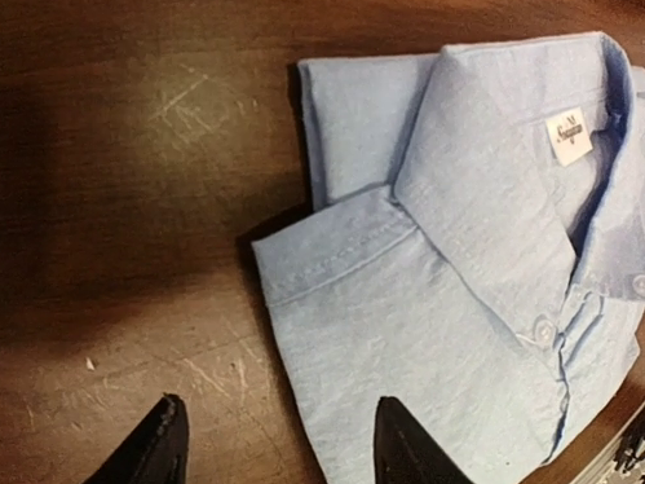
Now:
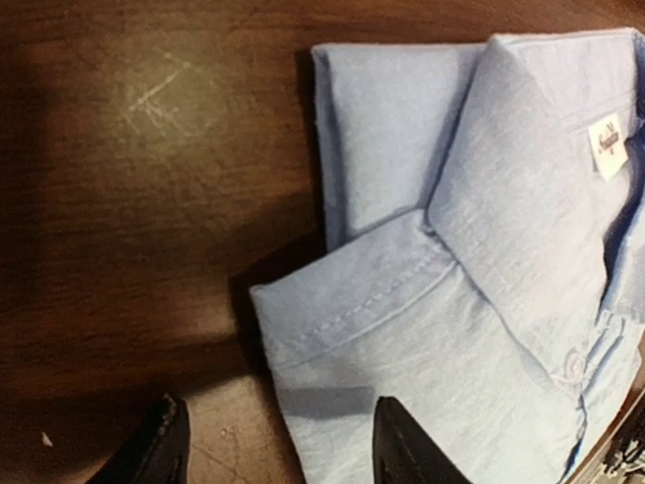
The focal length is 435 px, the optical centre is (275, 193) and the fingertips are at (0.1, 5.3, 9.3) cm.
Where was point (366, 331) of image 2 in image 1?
[341, 277]
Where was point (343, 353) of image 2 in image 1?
[323, 293]
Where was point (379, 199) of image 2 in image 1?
[351, 176]
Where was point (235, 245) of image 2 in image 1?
[242, 210]
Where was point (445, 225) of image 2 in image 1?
[405, 197]
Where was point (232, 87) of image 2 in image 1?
[238, 92]
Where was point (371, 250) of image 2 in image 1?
[345, 214]
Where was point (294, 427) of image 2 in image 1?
[287, 361]
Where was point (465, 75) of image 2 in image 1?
[423, 79]
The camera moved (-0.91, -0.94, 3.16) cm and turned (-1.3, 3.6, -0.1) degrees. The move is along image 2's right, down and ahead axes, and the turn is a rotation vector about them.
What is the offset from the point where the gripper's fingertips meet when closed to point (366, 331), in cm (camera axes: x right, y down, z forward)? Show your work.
Match in image 1: (341, 277)
Lens distortion: small
With the camera's turn undone = (341, 277) rotated by (1.3, -3.6, 0.1) degrees = (313, 266)
Shift in y = 266 - 331 = -65 px
Pixels from centre = 266 - 193 = 73 px
Depth = (focal length * move down - pixels from centre * move ahead) / shift = (435 * (-0.94) - 73 * 3.16) / (-65) = (-408.9 - 230.68) / (-65) = -639.58 / (-65) = 9.8 cm
Right of the camera ≈ 2.2 cm
Down from the camera ≈ 3.3 cm
From the fingertips = (right, down, depth) - fingertips = (2.2, 3.3, 9.8) - (0.1, 5.3, 9.3) = (2.1, -2.0, 0.5) cm
Is that point where the fingertips would close? maybe
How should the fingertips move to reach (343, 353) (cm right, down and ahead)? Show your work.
Match in image 1: (323, 293)
Lens distortion: too large to triangulate
Depth by eye ≈ 9.3 cm
Right of the camera ≈ 1.5 cm
Down from the camera ≈ 3.6 cm
From the fingertips = (right, down, depth) - fingertips = (1.5, 3.6, 9.3) - (0.1, 5.3, 9.3) = (1.4, -1.7, 0.0) cm
Is that point where the fingertips would close? maybe
